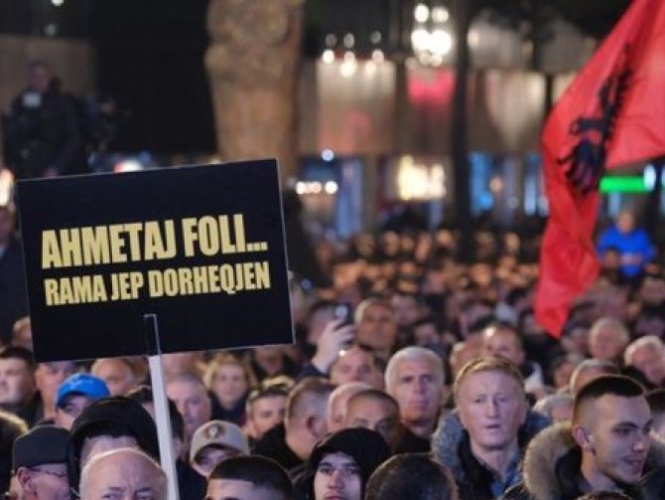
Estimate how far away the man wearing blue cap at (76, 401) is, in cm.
1163.3
